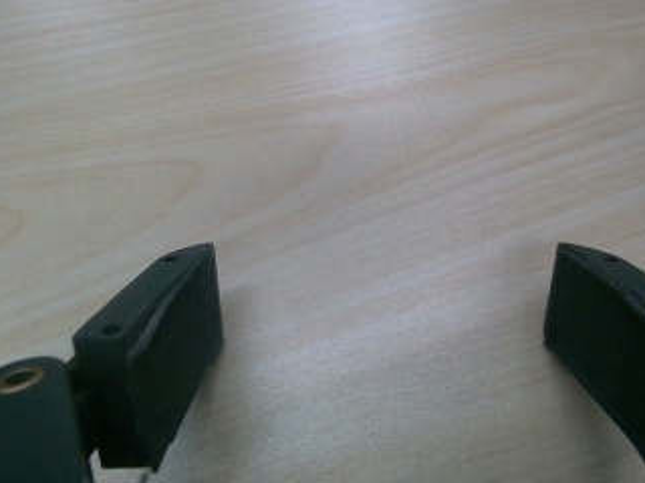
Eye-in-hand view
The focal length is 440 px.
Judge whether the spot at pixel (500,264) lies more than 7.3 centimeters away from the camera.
yep

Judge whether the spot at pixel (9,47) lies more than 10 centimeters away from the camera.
yep

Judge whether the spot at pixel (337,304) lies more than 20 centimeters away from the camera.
nope

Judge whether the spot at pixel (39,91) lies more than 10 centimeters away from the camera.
yep

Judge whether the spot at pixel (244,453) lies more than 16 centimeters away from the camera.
nope

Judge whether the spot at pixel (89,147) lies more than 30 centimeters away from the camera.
nope

